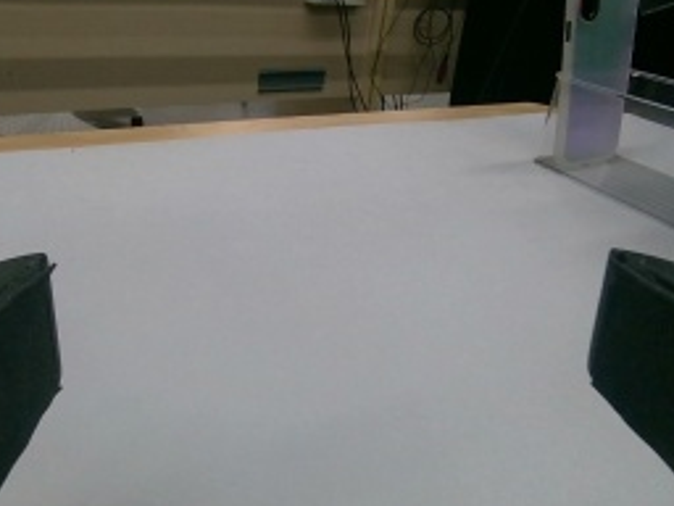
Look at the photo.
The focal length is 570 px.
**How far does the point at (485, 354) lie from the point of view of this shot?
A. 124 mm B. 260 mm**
B. 260 mm

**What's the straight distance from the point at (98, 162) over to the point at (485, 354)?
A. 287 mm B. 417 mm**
A. 287 mm

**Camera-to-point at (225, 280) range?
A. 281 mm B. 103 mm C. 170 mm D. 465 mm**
A. 281 mm

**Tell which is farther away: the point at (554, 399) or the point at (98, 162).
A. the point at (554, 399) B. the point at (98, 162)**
B. the point at (98, 162)

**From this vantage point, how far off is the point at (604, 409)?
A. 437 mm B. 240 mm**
B. 240 mm

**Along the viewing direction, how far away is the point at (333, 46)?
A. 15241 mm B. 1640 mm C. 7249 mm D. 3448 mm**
B. 1640 mm

